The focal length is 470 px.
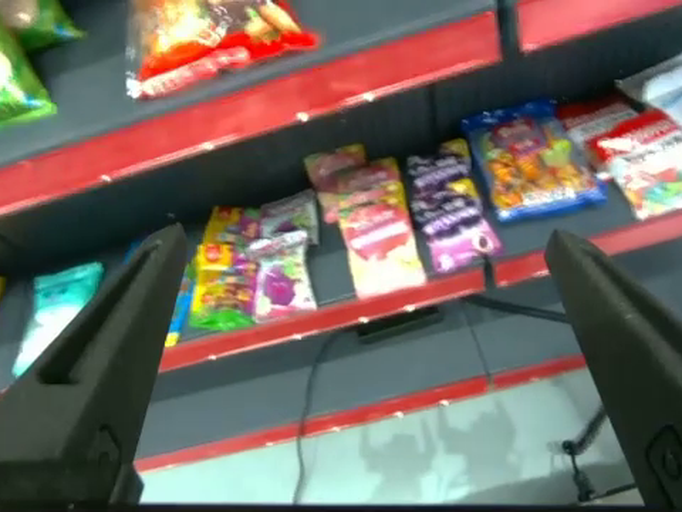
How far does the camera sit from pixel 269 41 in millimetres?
425

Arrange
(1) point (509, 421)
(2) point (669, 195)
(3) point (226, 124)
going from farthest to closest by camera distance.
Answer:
(1) point (509, 421) → (2) point (669, 195) → (3) point (226, 124)

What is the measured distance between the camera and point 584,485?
3.083 feet

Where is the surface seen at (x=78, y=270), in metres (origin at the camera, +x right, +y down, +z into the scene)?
(-0.506, 0.029, 0.898)

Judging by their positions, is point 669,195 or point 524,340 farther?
point 524,340

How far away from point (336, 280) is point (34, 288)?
1.969 feet

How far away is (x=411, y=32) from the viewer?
0.41m

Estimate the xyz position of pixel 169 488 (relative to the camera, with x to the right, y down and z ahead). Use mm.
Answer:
(-407, 553, 1100)

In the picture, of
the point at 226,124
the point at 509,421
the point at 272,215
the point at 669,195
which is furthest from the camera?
the point at 509,421

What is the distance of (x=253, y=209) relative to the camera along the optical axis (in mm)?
957

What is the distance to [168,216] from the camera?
3.065 ft

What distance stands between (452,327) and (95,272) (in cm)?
77.0

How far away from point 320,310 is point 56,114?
1.461 feet

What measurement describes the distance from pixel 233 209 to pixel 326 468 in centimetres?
62.1

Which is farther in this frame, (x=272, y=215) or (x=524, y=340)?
(x=524, y=340)

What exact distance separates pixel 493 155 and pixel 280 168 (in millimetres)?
386

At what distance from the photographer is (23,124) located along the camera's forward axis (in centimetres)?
48.2

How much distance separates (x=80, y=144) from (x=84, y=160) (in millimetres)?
15

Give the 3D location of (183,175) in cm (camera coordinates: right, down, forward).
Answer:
(-29.2, -14.8, 87.2)

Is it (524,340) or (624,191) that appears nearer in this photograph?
(624,191)

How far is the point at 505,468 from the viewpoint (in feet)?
3.29

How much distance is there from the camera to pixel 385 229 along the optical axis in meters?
0.77

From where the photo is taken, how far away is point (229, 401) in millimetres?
1109
